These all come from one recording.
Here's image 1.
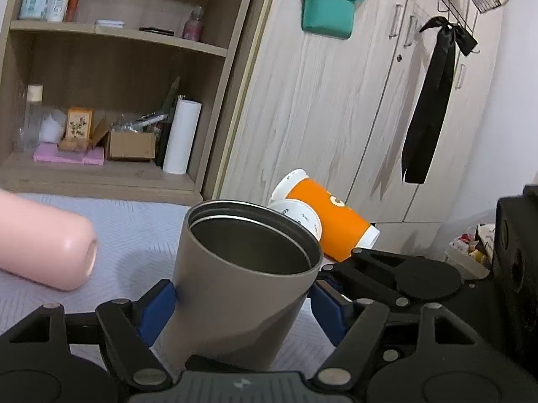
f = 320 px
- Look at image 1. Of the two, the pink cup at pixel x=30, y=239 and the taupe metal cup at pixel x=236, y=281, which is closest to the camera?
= taupe metal cup
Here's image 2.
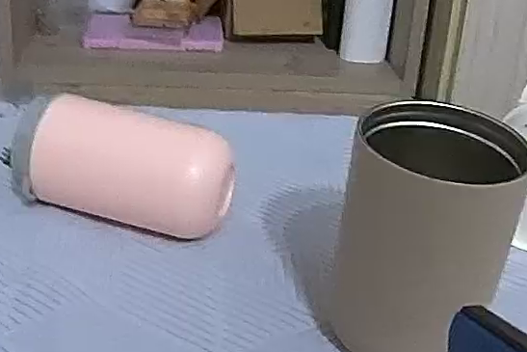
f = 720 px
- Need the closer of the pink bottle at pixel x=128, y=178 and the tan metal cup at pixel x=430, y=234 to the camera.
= tan metal cup
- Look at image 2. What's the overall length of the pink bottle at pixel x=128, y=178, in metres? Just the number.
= 0.12
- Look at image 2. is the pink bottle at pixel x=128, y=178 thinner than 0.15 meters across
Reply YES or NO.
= YES
